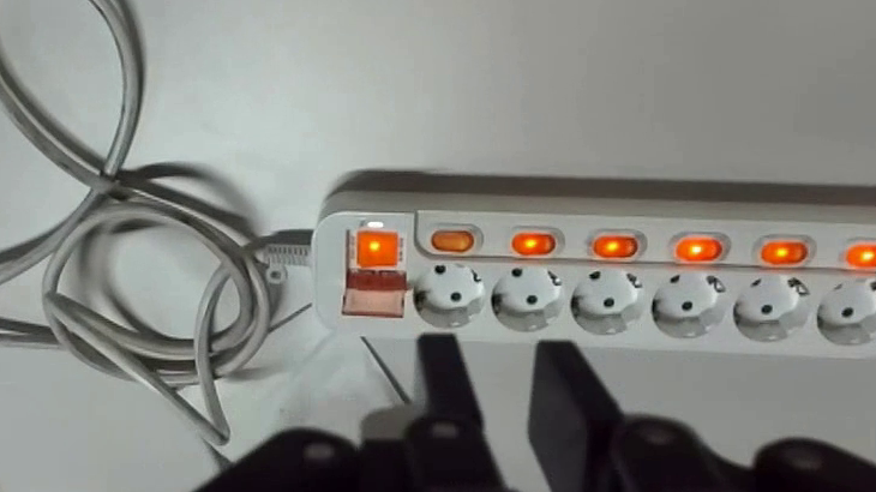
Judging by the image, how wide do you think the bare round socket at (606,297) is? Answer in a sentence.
I'd estimate 0.037 m.
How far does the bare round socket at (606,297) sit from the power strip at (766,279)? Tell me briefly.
Around 0.081 m.
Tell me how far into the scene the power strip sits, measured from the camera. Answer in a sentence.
Its depth is about 0.464 m.
